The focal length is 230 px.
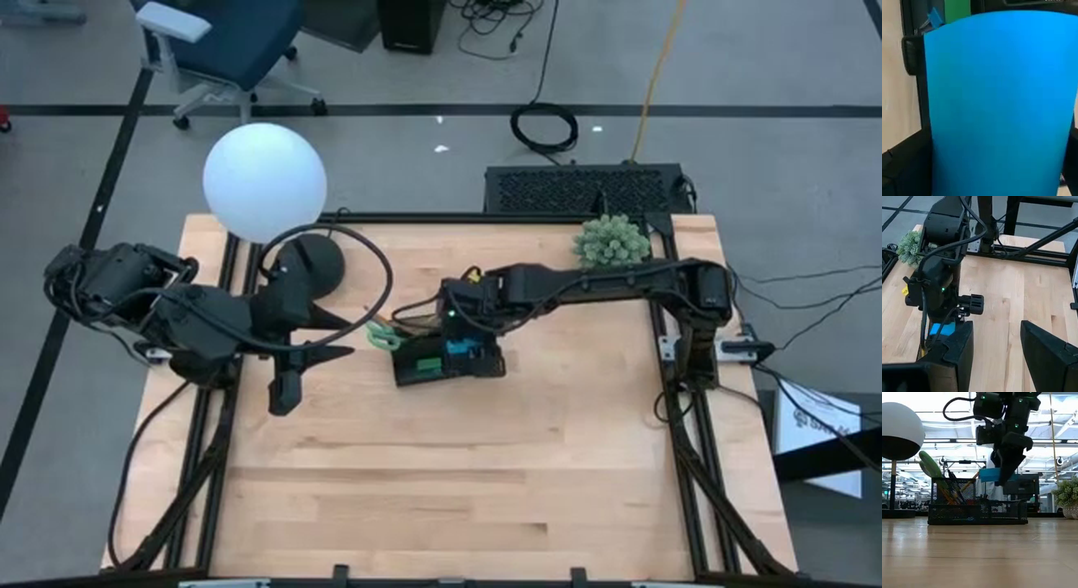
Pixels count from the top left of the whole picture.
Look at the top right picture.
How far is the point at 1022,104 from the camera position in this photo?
70 mm

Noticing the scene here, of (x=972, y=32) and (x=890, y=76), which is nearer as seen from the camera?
(x=972, y=32)

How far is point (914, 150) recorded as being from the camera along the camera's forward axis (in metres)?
0.075

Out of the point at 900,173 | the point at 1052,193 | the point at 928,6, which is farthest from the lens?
the point at 928,6

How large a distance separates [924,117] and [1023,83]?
0.135m

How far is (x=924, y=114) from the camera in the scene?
189 millimetres

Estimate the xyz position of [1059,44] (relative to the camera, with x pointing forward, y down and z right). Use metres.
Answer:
(0.069, -0.016, 0.024)

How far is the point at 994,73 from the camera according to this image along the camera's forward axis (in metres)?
0.068

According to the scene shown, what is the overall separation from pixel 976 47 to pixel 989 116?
0.021 metres

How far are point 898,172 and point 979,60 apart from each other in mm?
38

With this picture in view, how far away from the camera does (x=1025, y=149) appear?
74 millimetres

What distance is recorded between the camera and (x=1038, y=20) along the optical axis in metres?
0.066

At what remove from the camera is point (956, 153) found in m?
0.078

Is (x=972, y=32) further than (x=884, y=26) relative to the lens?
No

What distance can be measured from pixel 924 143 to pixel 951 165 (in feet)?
0.039

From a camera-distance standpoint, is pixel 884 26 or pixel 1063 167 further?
pixel 884 26

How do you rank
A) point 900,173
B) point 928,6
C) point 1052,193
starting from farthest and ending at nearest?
point 928,6, point 1052,193, point 900,173

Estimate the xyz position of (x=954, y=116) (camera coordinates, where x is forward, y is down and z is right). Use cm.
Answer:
(7.6, 0.6, -0.8)

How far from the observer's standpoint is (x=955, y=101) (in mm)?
74

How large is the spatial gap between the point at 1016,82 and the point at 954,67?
0.020 meters

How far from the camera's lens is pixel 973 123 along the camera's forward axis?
2.87 inches

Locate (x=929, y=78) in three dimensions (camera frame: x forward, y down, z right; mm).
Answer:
(84, -7, -19)

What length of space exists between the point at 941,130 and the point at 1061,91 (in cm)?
4.2
